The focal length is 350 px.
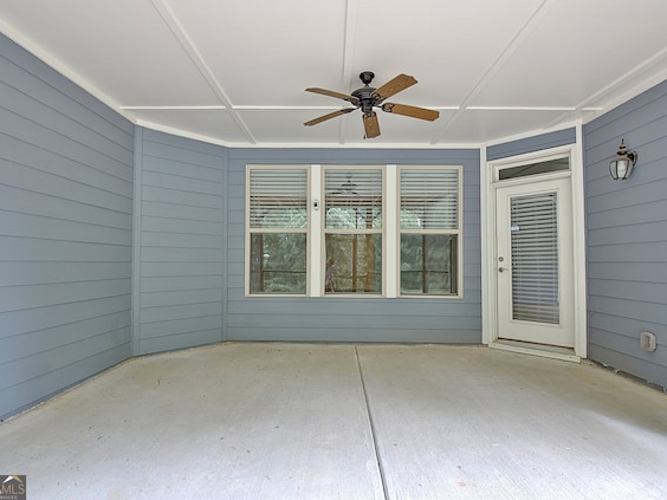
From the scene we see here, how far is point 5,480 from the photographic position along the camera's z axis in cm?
163

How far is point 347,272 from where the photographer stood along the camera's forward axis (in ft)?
14.3

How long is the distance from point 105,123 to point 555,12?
3.62 m

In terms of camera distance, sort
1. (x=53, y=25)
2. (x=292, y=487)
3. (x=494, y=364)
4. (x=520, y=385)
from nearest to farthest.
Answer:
(x=292, y=487)
(x=53, y=25)
(x=520, y=385)
(x=494, y=364)

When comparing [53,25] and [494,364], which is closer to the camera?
[53,25]

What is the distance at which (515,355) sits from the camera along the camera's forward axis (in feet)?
12.5

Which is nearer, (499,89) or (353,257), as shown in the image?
(499,89)

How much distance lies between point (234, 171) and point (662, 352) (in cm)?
452

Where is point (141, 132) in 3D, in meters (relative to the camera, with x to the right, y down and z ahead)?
(-2.05, -1.25, 3.67)

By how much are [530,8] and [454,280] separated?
290 centimetres

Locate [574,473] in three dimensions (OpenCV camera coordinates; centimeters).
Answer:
(118, 110, 172)

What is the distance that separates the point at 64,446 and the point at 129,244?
2.08 metres

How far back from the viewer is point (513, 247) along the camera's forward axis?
4.10m

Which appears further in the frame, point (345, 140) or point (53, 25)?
point (345, 140)

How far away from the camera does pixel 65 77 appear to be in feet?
8.88

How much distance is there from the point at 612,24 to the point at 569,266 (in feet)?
7.68

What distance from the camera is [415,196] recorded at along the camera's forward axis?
4.36 m

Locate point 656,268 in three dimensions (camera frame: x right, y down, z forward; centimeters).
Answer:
(260, 15, 282)

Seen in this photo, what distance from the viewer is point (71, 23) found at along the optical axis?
2169mm

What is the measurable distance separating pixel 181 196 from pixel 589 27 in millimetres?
3845

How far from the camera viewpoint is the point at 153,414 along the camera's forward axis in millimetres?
2324

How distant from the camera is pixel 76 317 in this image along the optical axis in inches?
112

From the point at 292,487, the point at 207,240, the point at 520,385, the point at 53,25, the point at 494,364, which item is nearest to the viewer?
the point at 292,487
